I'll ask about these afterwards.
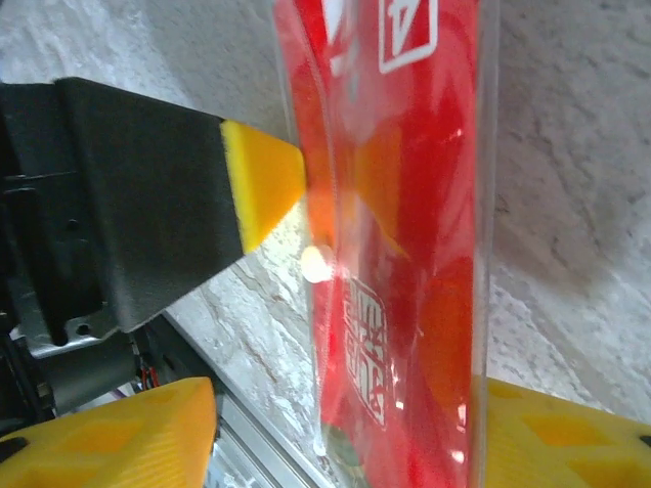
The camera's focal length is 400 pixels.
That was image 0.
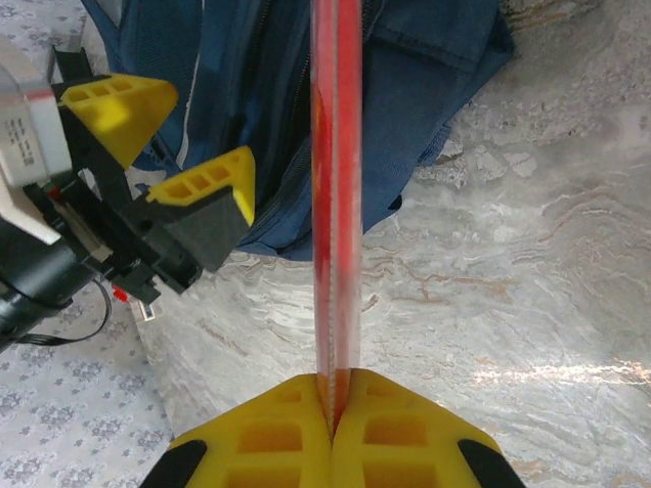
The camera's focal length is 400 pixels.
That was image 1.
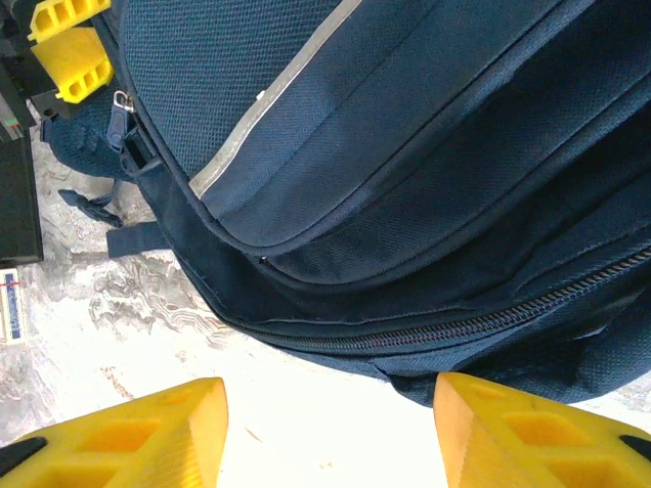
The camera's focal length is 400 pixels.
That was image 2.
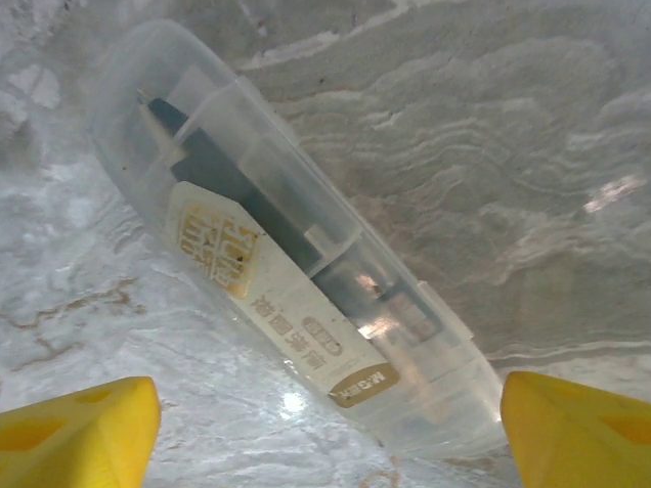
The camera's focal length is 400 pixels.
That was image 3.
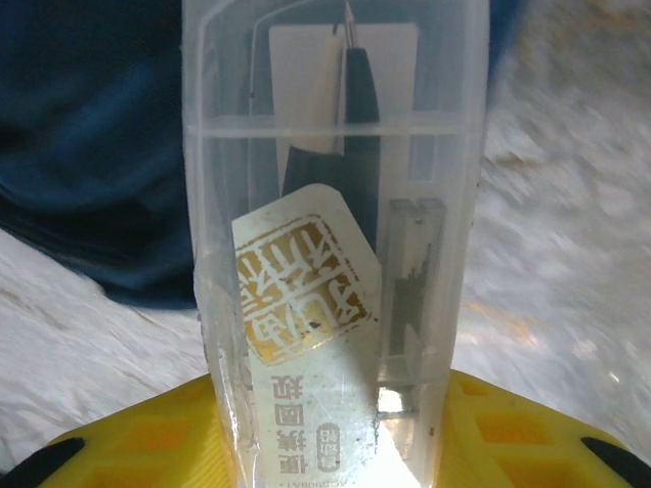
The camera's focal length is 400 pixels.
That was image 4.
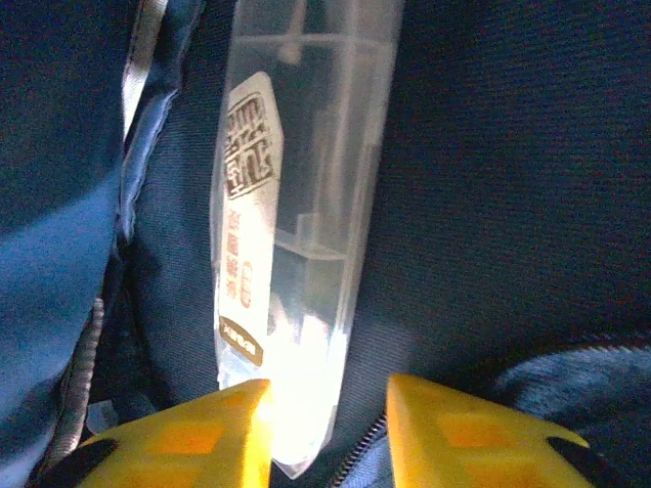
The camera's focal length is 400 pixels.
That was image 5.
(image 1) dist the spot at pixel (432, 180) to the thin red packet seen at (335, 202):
17.9 cm
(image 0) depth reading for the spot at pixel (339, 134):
11.0 cm
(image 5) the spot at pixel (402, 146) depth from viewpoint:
8.7 cm
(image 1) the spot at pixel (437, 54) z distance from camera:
17.3 cm
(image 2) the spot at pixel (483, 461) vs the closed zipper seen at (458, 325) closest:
the spot at pixel (483, 461)
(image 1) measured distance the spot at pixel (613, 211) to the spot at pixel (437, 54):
10.5 cm
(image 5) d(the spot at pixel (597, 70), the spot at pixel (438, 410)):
6.5 cm
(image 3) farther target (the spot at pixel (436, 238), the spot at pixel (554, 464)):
the spot at pixel (436, 238)
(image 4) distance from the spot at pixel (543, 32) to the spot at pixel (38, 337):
40.5 cm
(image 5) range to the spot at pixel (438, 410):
7.3 cm
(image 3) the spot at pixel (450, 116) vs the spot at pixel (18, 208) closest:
the spot at pixel (450, 116)
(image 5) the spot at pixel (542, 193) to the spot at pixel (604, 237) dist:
1.2 cm
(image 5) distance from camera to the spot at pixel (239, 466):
5.9 cm
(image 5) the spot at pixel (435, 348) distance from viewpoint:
9.0 cm
